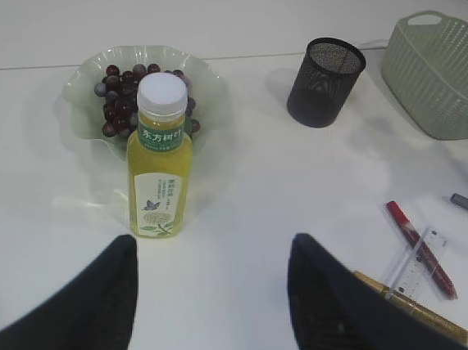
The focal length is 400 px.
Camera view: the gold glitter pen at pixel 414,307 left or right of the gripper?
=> right
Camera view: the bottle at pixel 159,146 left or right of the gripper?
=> left
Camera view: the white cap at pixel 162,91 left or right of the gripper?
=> left
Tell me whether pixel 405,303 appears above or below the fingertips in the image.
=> below
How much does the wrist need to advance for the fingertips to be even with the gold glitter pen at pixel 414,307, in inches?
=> 9.8 in
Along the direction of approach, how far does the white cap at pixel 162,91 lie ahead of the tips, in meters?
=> 0.216 m
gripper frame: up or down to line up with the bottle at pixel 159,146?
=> down
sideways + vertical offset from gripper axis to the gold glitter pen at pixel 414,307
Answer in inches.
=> 8.7 in to the right; 9.3 in down
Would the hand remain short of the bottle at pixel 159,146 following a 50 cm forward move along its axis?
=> no
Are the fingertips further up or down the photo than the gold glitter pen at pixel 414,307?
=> up
